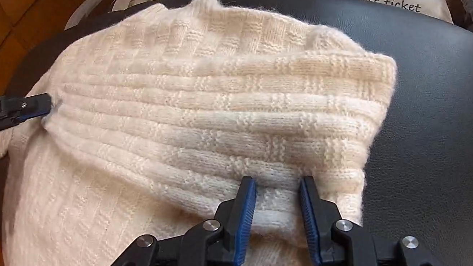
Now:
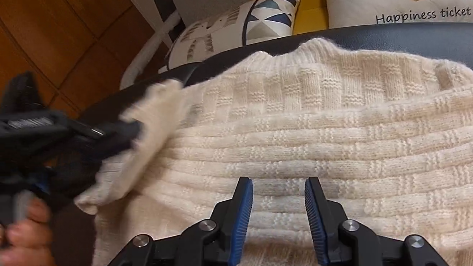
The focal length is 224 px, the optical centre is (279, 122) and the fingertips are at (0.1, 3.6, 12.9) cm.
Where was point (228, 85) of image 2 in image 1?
[122, 32]
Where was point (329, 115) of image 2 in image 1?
[170, 63]
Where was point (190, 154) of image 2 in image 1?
[74, 89]
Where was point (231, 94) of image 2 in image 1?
[121, 40]
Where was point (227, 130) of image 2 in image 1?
[102, 70]
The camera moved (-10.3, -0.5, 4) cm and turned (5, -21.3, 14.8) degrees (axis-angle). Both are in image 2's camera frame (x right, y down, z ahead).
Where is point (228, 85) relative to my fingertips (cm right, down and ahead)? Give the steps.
Same point in image 1: (122, 32)
Lens distortion: too large to triangulate
Estimated depth ≈ 22.5 cm
Right of the camera = (x − centre x) × depth / focal length = (228 − 279) × 22.5 / 224 = -5.1 cm
Down from the camera = (y − centre y) × depth / focal length = (85 − 122) × 22.5 / 224 = -3.7 cm
Offset = (right, down, depth) − fingertips = (-5.1, -3.7, 22.5) − (0.1, 3.6, 12.9) = (-5.2, -7.3, 9.6) cm
Between the fingers? no
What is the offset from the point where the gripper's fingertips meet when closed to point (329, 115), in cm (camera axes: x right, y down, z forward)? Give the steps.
Same point in image 1: (170, 63)
Lens distortion: too large to triangulate
Estimated depth ≈ 17.3 cm
Right of the camera = (x − centre x) × depth / focal length = (329 − 279) × 17.3 / 224 = 3.9 cm
Down from the camera = (y − centre y) × depth / focal length = (115 − 122) × 17.3 / 224 = -0.5 cm
Offset = (right, down, depth) − fingertips = (3.9, -0.5, 17.3) − (0.1, 3.6, 12.9) = (3.8, -4.1, 4.4) cm
Between the fingers? no
